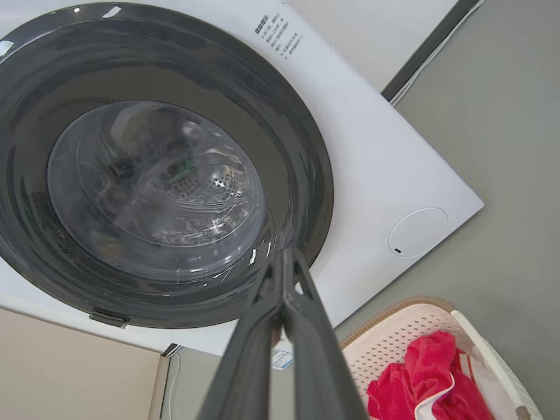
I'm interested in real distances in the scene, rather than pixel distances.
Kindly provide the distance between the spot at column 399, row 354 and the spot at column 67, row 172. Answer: Approximately 0.566m.
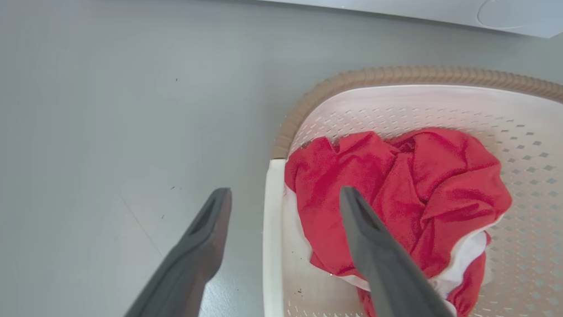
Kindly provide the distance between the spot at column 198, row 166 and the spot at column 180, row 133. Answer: Approximately 0.036m.
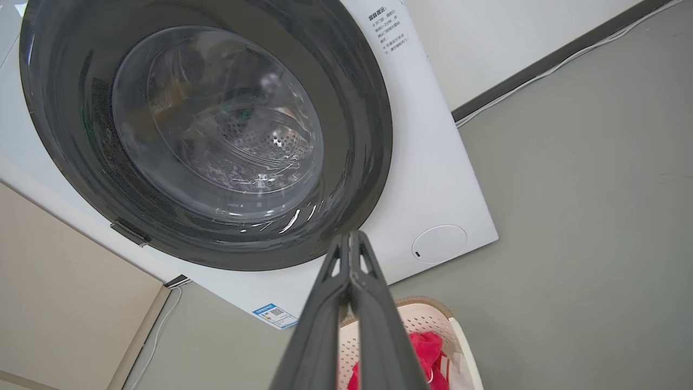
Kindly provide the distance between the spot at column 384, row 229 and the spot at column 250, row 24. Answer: Approximately 0.380m.
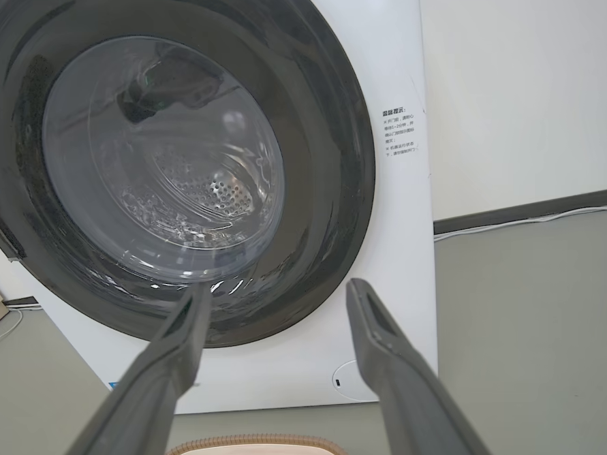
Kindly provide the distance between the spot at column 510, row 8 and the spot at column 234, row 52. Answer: Approximately 0.898m.
